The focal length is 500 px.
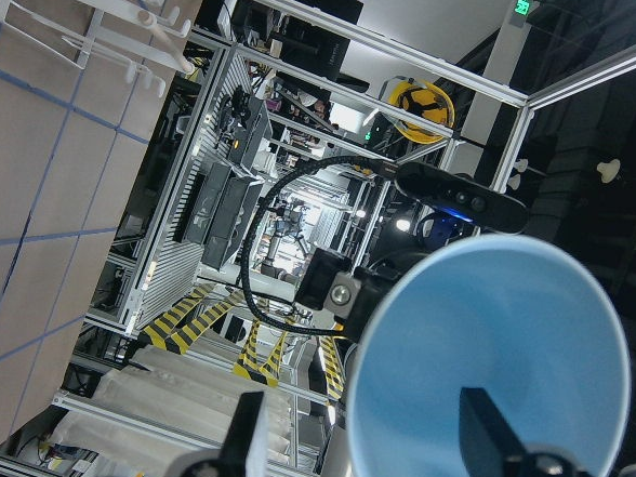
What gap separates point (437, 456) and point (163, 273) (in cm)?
197.0

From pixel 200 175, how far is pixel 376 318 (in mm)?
1957

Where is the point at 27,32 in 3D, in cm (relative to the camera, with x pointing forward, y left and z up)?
(66.3, 38.4, 27.2)

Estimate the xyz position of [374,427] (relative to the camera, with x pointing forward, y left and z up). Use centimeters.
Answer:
(18.2, -2.1, -6.8)

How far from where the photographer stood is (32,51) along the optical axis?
68.9cm

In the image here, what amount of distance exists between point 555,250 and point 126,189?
4.138 feet

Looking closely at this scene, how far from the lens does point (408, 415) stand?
7.63 inches

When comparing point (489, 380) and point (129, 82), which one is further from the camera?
point (129, 82)

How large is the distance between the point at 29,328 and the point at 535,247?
1.091 metres

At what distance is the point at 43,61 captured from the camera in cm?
72.4

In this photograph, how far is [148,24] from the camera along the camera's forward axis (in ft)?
1.944

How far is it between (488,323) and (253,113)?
7.572 ft

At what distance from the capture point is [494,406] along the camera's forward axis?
0.143 m

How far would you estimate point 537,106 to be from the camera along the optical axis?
3.950 feet

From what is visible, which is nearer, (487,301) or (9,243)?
(487,301)

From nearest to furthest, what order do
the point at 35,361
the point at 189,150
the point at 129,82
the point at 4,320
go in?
the point at 4,320 < the point at 129,82 < the point at 35,361 < the point at 189,150

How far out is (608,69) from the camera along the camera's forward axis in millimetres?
922

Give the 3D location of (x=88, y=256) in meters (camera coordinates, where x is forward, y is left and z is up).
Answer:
(1.188, 0.541, -0.043)

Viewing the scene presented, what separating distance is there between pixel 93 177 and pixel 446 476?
3.397ft

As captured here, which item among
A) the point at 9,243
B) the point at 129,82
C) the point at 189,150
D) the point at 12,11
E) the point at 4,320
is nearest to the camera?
the point at 12,11

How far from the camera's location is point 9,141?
2.354ft

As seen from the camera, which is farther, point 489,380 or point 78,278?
point 78,278

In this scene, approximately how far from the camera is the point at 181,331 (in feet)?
6.782
